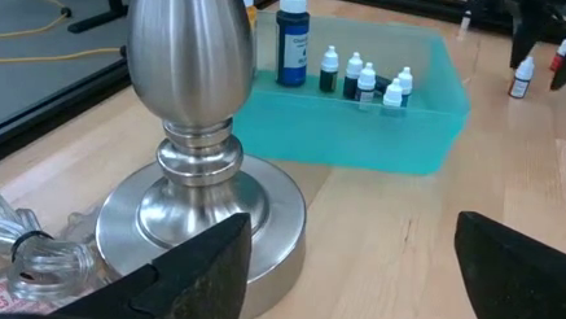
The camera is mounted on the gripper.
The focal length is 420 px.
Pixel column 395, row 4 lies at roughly 0.719 meters from the camera.
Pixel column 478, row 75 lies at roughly 0.520 meters from the camera.
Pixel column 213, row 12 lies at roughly 0.179 meters from the camera.
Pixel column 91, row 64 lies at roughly 2.364 meters from the camera.
